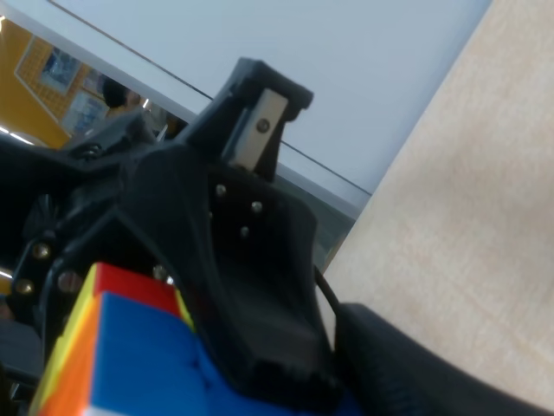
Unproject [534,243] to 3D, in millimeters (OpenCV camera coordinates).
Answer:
(191, 19, 405)

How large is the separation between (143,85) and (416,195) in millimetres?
314

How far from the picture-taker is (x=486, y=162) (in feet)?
1.543

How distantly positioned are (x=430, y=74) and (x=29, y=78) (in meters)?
1.697

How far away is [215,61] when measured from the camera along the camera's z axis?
1.862 feet

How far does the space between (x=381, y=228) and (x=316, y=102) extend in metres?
0.155

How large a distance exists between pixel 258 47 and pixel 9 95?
1.626 meters

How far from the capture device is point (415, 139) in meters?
0.558

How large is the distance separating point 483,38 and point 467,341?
0.984ft

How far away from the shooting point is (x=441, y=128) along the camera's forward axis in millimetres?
533

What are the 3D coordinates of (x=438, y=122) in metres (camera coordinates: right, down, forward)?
(0.158, -0.098, 0.539)

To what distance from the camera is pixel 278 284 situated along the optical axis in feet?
0.425

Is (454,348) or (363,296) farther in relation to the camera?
(363,296)

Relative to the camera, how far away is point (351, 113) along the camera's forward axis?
58.8 centimetres

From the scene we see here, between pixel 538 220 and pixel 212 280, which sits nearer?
pixel 212 280

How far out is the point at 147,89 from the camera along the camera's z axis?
0.588 metres

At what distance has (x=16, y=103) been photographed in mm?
1893

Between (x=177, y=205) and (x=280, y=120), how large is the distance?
53 millimetres

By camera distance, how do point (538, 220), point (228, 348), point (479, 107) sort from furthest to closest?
point (479, 107), point (538, 220), point (228, 348)

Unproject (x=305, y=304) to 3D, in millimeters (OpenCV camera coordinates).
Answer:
(5, 19, 121)

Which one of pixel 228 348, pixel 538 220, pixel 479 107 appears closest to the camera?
pixel 228 348

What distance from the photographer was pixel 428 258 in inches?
19.09

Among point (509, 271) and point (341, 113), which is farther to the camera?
point (341, 113)
